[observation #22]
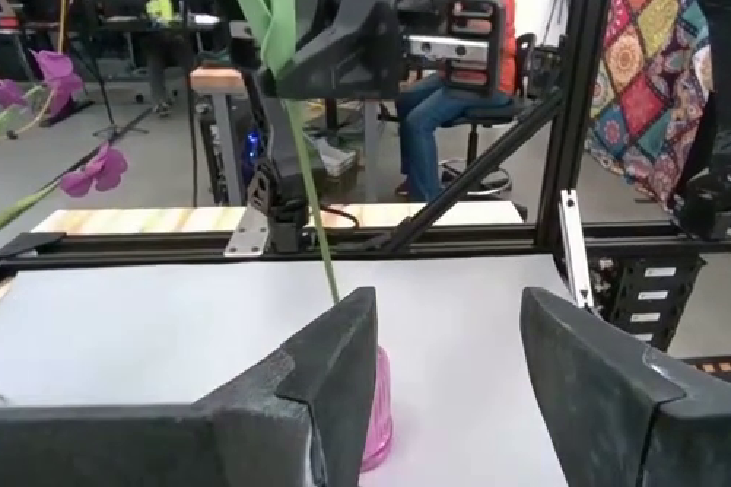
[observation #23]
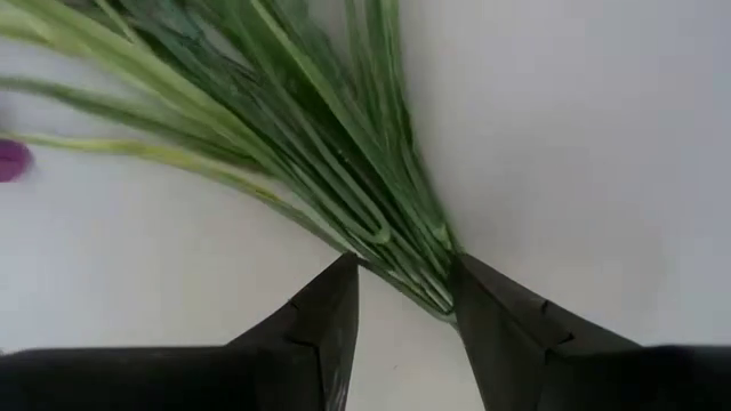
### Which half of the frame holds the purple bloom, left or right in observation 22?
left

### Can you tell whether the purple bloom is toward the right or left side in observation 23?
left

